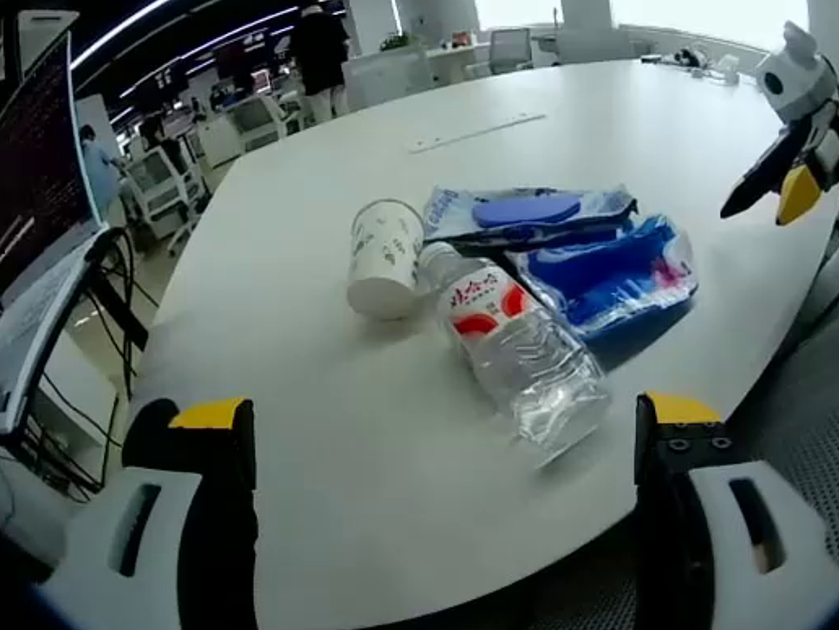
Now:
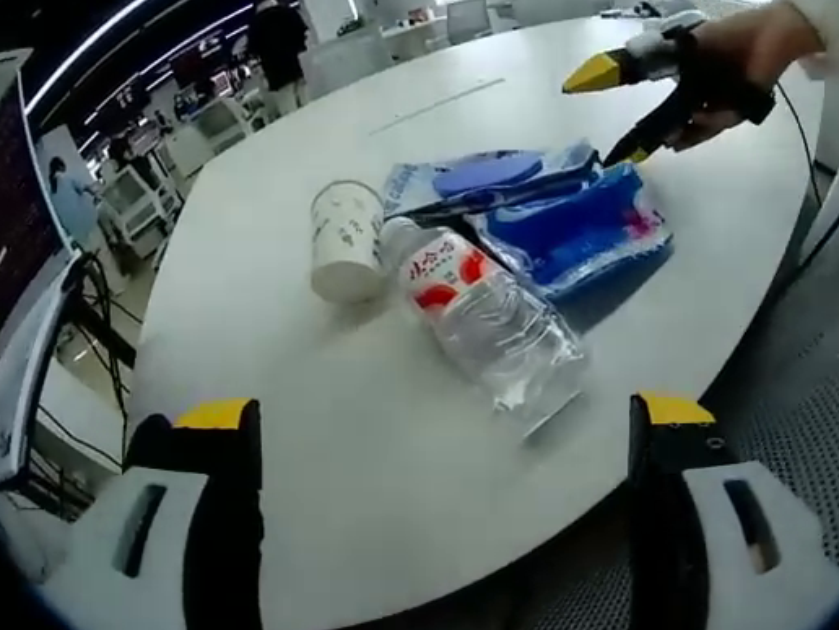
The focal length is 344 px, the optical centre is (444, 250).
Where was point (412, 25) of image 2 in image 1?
[455, 48]
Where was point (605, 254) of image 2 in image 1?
[634, 301]
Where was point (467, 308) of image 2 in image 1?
[506, 339]
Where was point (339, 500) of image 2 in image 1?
[350, 508]
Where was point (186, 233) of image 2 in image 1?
[212, 225]
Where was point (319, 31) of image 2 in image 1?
[362, 43]
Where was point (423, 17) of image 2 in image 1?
[466, 41]
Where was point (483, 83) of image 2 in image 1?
[525, 118]
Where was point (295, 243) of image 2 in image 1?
[327, 251]
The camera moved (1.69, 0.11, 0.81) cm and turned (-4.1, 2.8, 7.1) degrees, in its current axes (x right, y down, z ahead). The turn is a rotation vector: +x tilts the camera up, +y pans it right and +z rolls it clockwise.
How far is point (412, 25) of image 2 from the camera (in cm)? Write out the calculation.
In image 1: (455, 48)
Lens distortion: too large to triangulate
Depth by eye ≈ 313.6 cm
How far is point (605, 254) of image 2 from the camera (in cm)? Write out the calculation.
In image 1: (634, 301)
Lens distortion: too large to triangulate
Depth by eye ≈ 20.4 cm
